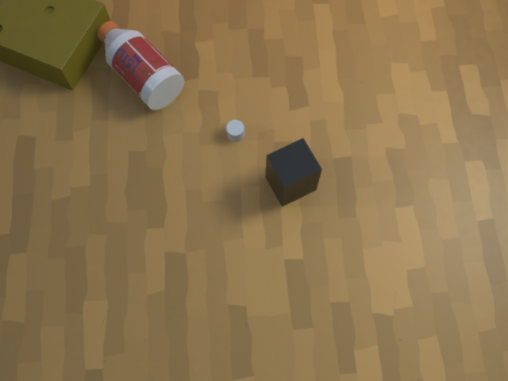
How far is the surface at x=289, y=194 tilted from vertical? 0 deg
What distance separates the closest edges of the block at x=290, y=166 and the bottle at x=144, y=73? 16.3 cm
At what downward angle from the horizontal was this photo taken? 69 deg
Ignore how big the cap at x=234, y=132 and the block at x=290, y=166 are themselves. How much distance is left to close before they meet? 6.0 cm
